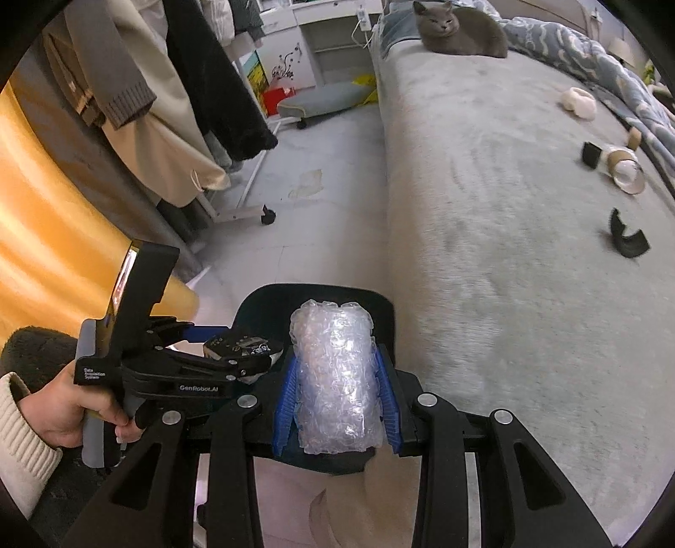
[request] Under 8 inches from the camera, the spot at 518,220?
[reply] Yep.
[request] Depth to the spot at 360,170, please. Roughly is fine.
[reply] Maybe 84 centimetres.
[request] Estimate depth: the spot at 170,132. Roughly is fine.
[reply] 35 centimetres, roughly.
